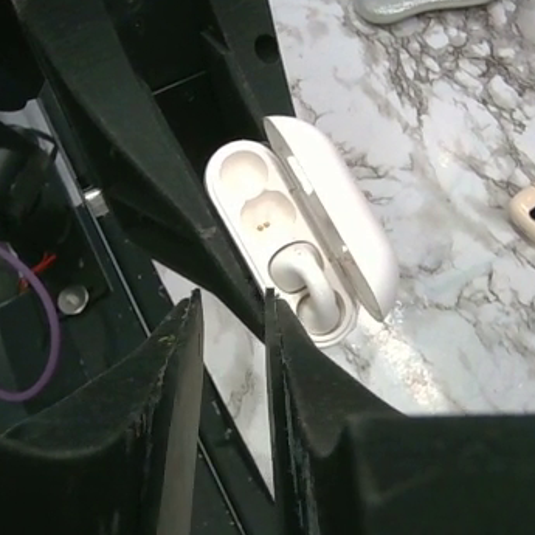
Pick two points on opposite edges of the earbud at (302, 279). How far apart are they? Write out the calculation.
True size ≈ 2.7 cm
Edges: (285, 246), (328, 331)
Size in pixels = √((328 - 285)² + (331 - 246)²) = 95 px
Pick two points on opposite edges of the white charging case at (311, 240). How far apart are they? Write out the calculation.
True size ≈ 6.1 cm
Edges: (254, 141), (358, 319)
Size in pixels = √((358 - 254)² + (319 - 141)²) = 206 px
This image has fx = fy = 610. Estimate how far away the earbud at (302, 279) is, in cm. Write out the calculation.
Depth = focal length × true size / size in pixels = 610 × 2.7 / 95 = 17.3 cm
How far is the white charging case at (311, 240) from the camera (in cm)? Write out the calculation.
Depth = focal length × true size / size in pixels = 610 × 6.1 / 206 = 18.1 cm
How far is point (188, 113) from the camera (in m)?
0.220
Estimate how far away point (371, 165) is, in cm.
57.2
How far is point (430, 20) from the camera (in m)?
0.631
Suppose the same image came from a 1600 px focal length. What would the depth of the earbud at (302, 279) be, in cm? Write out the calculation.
Depth = focal length × true size / size in pixels = 1600 × 2.7 / 95 = 45.5 cm
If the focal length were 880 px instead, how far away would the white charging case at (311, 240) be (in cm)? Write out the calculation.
Depth = focal length × true size / size in pixels = 880 × 6.1 / 206 = 26.1 cm
